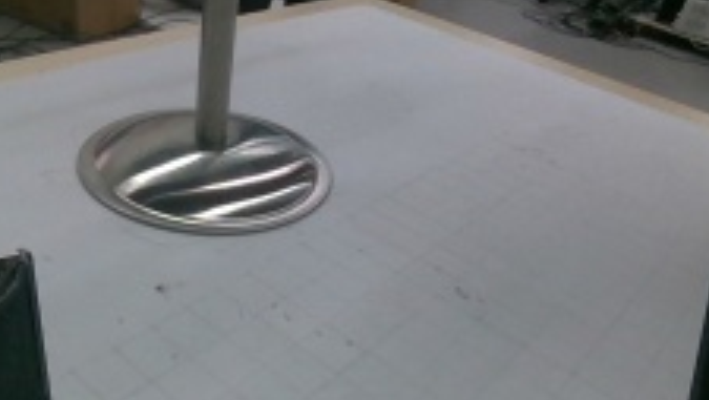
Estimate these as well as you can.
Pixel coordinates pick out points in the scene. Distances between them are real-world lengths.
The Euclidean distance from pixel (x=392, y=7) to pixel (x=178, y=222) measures 53 cm.
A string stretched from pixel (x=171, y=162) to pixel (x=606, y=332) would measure 25 cm.
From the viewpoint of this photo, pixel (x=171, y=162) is 40 cm away.
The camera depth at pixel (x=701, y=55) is 336 cm.
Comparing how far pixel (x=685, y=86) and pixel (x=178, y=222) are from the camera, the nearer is pixel (x=178, y=222).
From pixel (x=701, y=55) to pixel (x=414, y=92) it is 323 cm.
